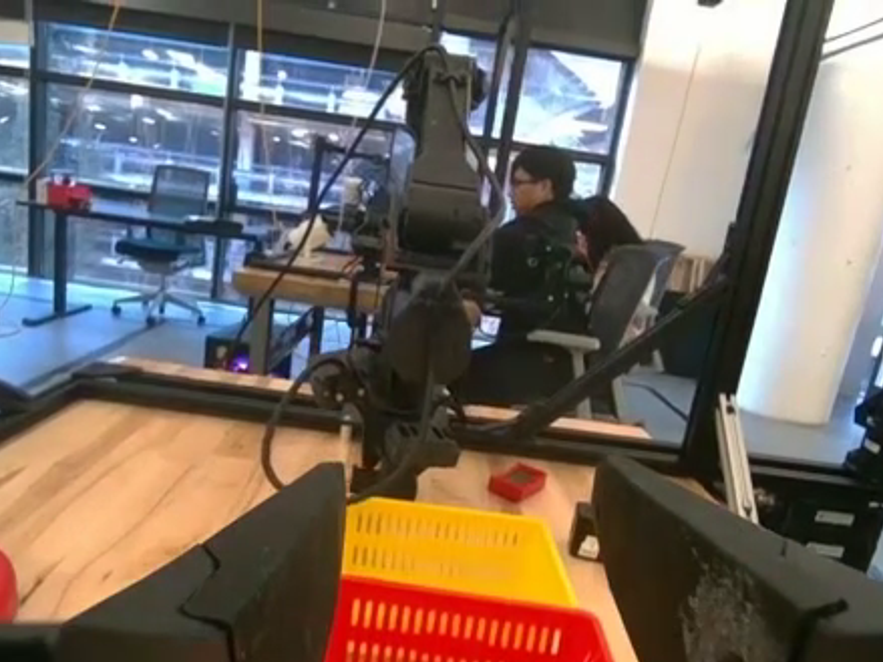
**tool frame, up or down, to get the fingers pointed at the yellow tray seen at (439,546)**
down

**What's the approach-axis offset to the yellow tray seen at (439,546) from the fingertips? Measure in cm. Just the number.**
30.1

